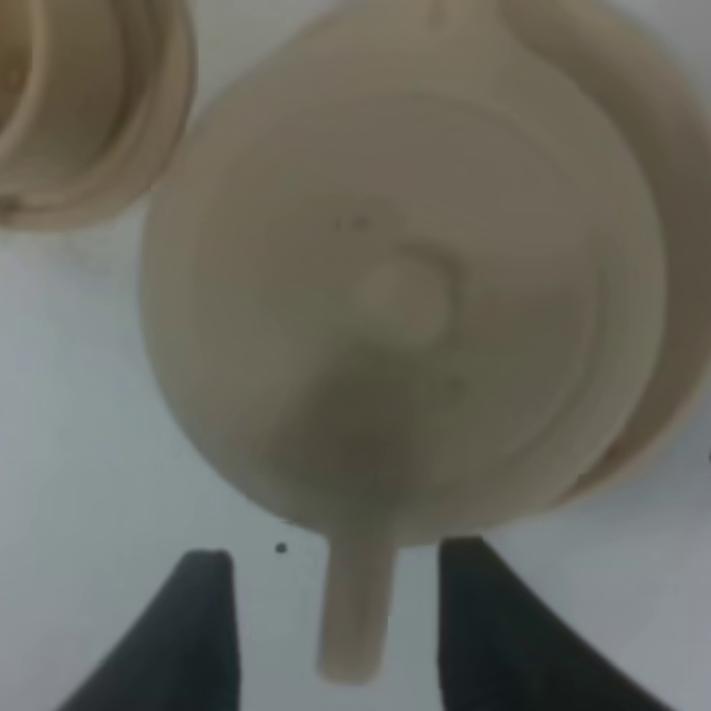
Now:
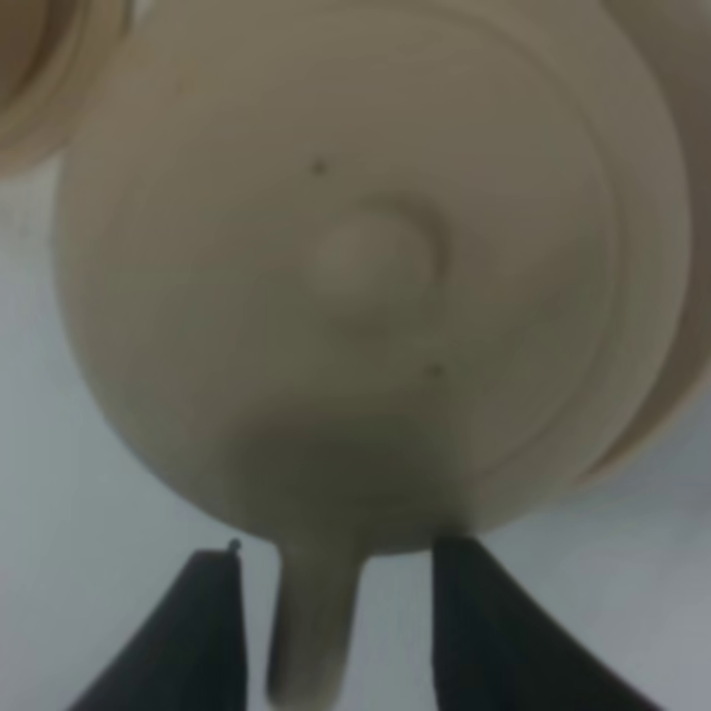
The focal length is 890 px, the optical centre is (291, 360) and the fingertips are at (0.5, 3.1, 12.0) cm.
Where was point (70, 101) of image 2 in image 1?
[142, 162]
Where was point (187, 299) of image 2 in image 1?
[249, 327]
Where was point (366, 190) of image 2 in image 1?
[394, 239]
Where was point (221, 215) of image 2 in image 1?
[278, 259]
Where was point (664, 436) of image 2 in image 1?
[663, 449]
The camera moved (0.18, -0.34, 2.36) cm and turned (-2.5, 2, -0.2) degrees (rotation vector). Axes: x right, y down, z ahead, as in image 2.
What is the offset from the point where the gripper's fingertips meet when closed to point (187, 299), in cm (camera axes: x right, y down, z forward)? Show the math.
Same point in image 1: (249, 327)
Lens distortion: small
Without the rotation = (249, 327) rotated by (2.5, -2, 0.2) degrees = (218, 288)
Disparity in x = 218 - 187 = 31 px
Pixels from centre = 218 - 291 = -73 px
Depth = (focal length * move right - pixels from centre * move ahead) / disparity = (890 * 0.18 - (-73) * 2.36) / 31 = (160.2 - (-172.28)) / 31 = 332.48 / 31 = 10.7 cm
Right of the camera = (x - centre x) * depth / focal length = (187 - 291) * 10.7 / 890 = -1.3 cm
Down from the camera = (y - centre y) * depth / focal length = (299 - 360) * 10.7 / 890 = -0.7 cm
Offset = (right, down, depth) - fingertips = (-1.3, -0.7, 10.7) - (0.5, 3.1, 12.0) = (-1.8, -3.8, -1.3) cm
Between the fingers? no
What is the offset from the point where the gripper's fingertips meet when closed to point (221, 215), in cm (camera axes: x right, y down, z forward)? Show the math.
Same point in image 1: (278, 259)
Lens distortion: small
Without the rotation = (278, 259) rotated by (2.5, -2, 0.2) degrees = (247, 219)
Disparity in x = 247 - 221 = 26 px
Pixels from centre = 247 - 291 = -44 px
Depth = (focal length * move right - pixels from centre * move ahead) / disparity = (890 * 0.18 - (-44) * 2.36) / 26 = (160.2 - (-103.84)) / 26 = 264.04 / 26 = 10.2 cm
Right of the camera = (x - centre x) * depth / focal length = (221 - 291) * 10.2 / 890 = -0.8 cm
Down from the camera = (y - centre y) * depth / focal length = (215 - 360) * 10.2 / 890 = -1.7 cm
Offset = (right, down, depth) - fingertips = (-0.8, -1.7, 10.2) - (0.5, 3.1, 12.0) = (-1.3, -4.8, -1.8) cm
Between the fingers? no
